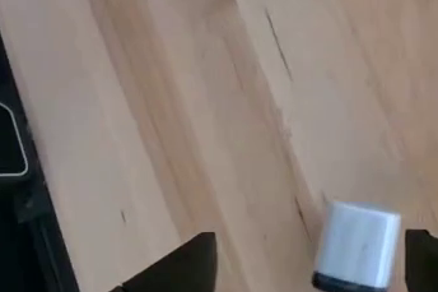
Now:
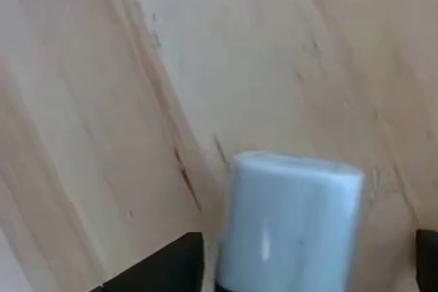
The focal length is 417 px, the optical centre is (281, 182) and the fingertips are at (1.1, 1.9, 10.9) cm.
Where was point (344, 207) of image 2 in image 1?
[389, 230]
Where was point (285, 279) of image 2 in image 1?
[353, 269]
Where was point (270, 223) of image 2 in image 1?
[347, 237]
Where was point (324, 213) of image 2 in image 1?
[377, 233]
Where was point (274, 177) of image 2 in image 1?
[350, 212]
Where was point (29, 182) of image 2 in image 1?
[204, 216]
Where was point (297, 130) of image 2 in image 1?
[368, 189]
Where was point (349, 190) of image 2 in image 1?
[393, 221]
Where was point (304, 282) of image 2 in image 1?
[364, 271]
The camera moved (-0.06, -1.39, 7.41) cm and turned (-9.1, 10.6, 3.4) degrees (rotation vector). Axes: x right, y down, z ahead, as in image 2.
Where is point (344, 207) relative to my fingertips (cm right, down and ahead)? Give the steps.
In image 1: (389, 230)
Lens distortion: small
With the camera's turn undone = (389, 230) rotated by (9.1, -10.6, -3.4) degrees = (310, 159)
Disparity in y = 159 − 207 = -48 px
Pixels from centre = 159 − 182 = -23 px
Depth = (focal length × move down − pixels from centre × move ahead) ÷ disparity = (417 × (-1.39) − (-23) × 7.41) ÷ (-48) = (-579.63 − (-170.43)) ÷ (-48) = -409.2 ÷ (-48) = 8.5 cm
Right of the camera = (x − centre x) × depth ÷ focal length = (344 − 281) × 8.5 ÷ 417 = 1.3 cm
Down from the camera = (y − centre y) × depth ÷ focal length = (207 − 182) × 8.5 ÷ 417 = 0.5 cm
Offset = (right, down, depth) − fingertips = (1.3, 0.5, 8.5) − (1.1, 1.9, 10.9) = (0.2, -1.4, -2.4) cm
Between the fingers? no
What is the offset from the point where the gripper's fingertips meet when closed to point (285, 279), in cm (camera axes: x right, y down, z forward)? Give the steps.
In image 1: (353, 269)
Lens distortion: small
With the camera's turn undone = (353, 269) rotated by (9.1, -10.6, -3.4) degrees = (277, 199)
Disparity in y = 199 − 279 = -80 px
Pixels from centre = 199 − 182 = 17 px
Depth = (focal length × move down − pixels from centre × move ahead) ÷ disparity = (417 × (-1.39) − 17 × 7.41) ÷ (-80) = (-579.63 − 125.97) ÷ (-80) = -705.6 ÷ (-80) = 8.8 cm
Right of the camera = (x − centre x) × depth ÷ focal length = (285 − 281) × 8.8 ÷ 417 = 0.1 cm
Down from the camera = (y − centre y) × depth ÷ focal length = (279 − 182) × 8.8 ÷ 417 = 2.0 cm
Offset = (right, down, depth) − fingertips = (0.1, 2.0, 8.8) − (1.1, 1.9, 10.9) = (-1.0, 0.1, -2.1) cm
Between the fingers? yes
